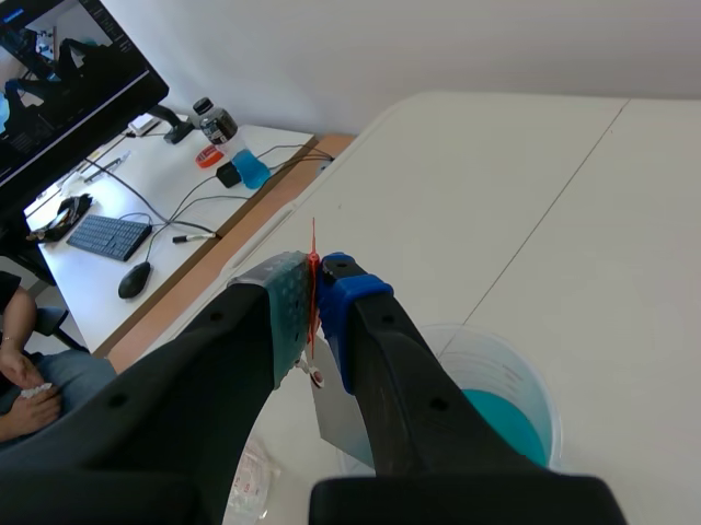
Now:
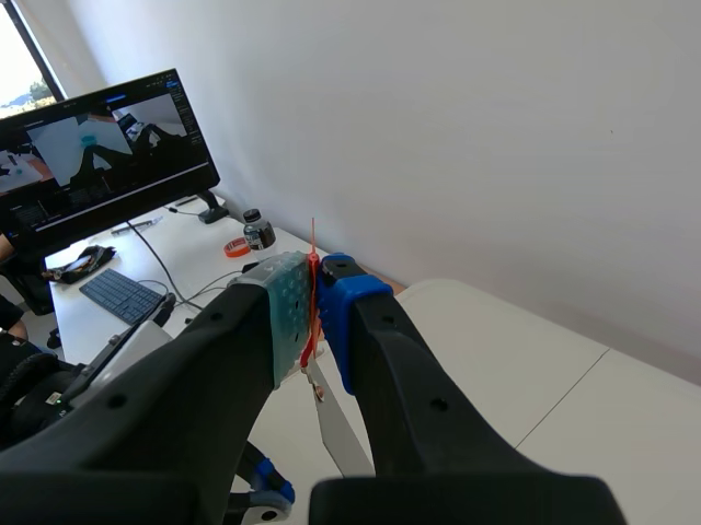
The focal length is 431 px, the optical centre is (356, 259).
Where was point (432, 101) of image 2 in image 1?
out of view
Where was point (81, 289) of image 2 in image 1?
[68, 242]
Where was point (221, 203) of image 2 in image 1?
[184, 119]
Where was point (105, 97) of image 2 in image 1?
[2, 17]
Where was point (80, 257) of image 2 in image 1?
[59, 212]
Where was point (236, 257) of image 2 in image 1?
[209, 166]
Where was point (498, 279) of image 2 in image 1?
[486, 90]
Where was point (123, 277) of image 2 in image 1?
[104, 218]
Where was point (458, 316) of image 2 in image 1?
[439, 126]
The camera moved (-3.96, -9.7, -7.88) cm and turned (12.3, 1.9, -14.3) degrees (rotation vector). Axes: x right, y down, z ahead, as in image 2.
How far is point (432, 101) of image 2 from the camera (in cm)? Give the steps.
Match in image 1: out of view, so can't triangulate
Depth by eye ≈ 69.7 cm
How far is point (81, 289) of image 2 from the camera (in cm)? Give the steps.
Match in image 1: (68, 242)
Lens distortion: small
Without the rotation = (68, 242) rotated by (-12.3, -1.9, 14.3) degrees = (50, 260)
Shift in x = 50 - 81 = -31 px
Pixels from centre = 50 - 356 = -306 px
Depth = (focal length × move right - pixels from centre × move ahead) / shift = (431 × (-3.96) - (-306) × (-7.88)) / (-31) = (-1706.76 - 2411.28) / (-31) = -4118.04 / (-31) = 132.8 cm
